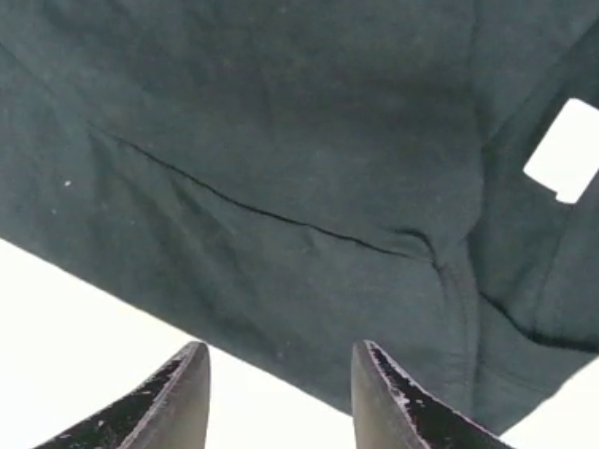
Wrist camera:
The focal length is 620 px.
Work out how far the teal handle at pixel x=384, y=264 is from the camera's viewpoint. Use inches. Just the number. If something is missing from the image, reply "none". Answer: none
